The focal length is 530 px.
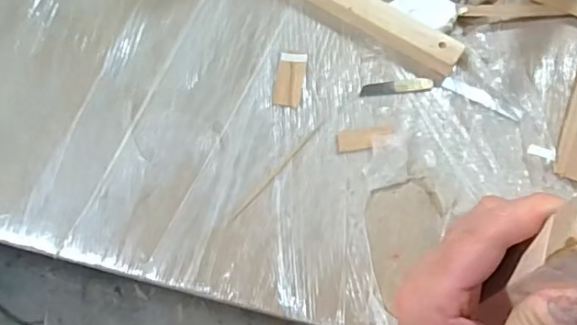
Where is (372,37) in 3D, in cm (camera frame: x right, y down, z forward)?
(11.1, -16.6, 69.7)

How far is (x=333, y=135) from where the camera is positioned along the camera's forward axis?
64.2cm

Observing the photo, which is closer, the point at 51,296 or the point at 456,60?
the point at 456,60

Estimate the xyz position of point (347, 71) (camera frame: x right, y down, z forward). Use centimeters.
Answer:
(7.6, -11.8, 67.8)

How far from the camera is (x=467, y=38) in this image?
69.8cm

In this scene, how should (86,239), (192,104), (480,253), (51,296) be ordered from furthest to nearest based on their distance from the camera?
1. (51,296)
2. (192,104)
3. (86,239)
4. (480,253)

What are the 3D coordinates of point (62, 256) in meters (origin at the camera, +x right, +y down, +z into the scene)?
(-0.248, 0.103, 0.576)

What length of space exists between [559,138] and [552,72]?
98 millimetres

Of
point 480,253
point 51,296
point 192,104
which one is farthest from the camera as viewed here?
point 51,296

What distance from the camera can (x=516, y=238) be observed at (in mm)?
230

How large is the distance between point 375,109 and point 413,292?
0.438 m

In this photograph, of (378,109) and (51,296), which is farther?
(51,296)

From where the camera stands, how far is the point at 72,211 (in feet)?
1.956

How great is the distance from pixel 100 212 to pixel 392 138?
1.138 feet

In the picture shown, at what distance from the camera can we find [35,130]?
2.033ft

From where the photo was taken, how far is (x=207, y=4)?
0.723 meters

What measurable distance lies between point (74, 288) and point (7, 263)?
0.183 m

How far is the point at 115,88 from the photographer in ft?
2.163

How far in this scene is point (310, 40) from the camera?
697 mm

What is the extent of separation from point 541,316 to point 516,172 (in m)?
0.435

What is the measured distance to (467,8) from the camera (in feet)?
2.276

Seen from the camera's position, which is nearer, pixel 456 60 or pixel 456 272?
pixel 456 272

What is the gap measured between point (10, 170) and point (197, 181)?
0.217 meters
